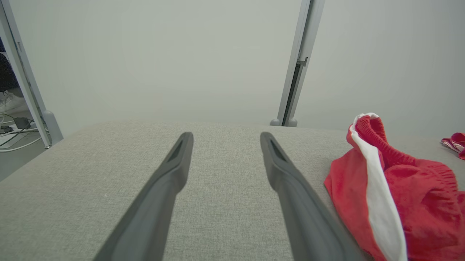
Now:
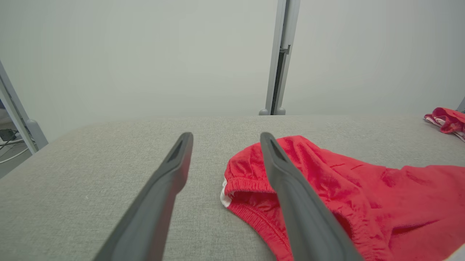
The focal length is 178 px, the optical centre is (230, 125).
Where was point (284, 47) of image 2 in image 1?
[302, 59]
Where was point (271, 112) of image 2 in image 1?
[283, 122]
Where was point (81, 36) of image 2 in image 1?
[105, 35]
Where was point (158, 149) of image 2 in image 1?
hidden
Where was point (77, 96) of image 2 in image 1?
[95, 92]
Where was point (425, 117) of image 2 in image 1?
[443, 141]
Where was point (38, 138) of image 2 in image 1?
[53, 129]
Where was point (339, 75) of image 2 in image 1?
[354, 91]
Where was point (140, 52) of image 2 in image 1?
[160, 54]
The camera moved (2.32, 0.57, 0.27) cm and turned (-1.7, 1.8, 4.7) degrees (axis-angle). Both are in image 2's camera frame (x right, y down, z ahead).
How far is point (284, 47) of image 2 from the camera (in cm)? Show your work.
Same point in image 1: (302, 59)
Lens distortion: small
Corrected for the turn = (302, 59) rotated by (1.7, -1.8, -4.7) degrees = (291, 48)
Shift in x = 291 - 284 = 7 px, too small to triangulate
Depth by eye ≈ 69.1 cm
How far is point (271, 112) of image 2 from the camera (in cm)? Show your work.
Same point in image 1: (283, 122)
Lens distortion: small
Corrected for the turn = (283, 122) rotated by (1.7, -1.8, -4.7) degrees = (276, 113)
Shift in x = 276 - 271 = 5 px, too small to triangulate
Depth by eye ≈ 85.0 cm
